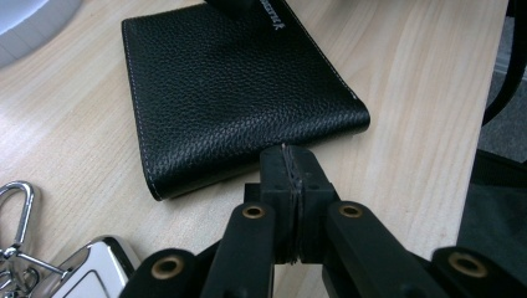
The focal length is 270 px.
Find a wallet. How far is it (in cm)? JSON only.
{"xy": [240, 90], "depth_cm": 12.4}
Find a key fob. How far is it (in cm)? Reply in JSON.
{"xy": [100, 268], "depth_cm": 9.2}
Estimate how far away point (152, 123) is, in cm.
11.6
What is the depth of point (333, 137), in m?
0.122
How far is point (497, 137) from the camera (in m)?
0.739
